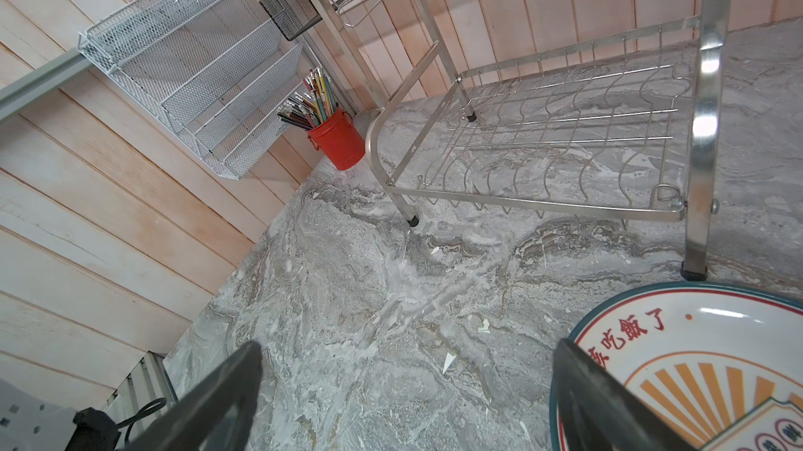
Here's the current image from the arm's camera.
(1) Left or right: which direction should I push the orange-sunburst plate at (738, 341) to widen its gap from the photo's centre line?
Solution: Right.
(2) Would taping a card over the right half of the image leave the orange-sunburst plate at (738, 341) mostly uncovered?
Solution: No.
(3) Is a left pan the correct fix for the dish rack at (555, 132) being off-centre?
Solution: No.
